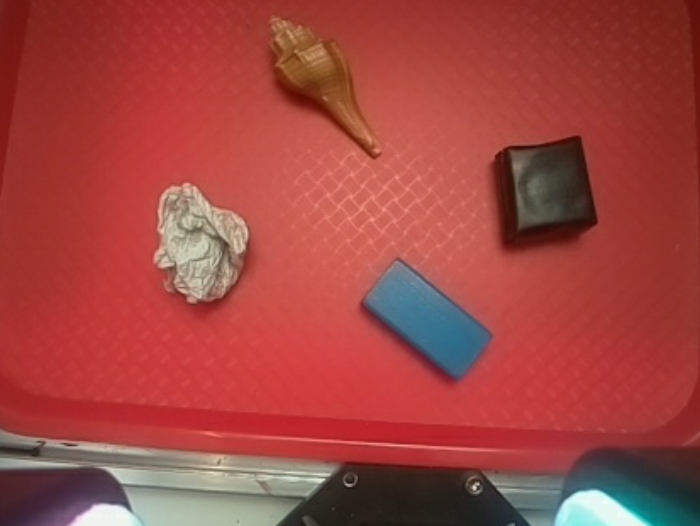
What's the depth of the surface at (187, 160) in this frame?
That's 30.2 cm.
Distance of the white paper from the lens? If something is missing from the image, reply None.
25.7 cm from the camera.
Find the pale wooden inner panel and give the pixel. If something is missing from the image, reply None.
None
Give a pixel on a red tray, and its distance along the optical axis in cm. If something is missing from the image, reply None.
(21, 374), 28.6 cm
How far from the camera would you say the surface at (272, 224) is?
Around 29.6 cm.
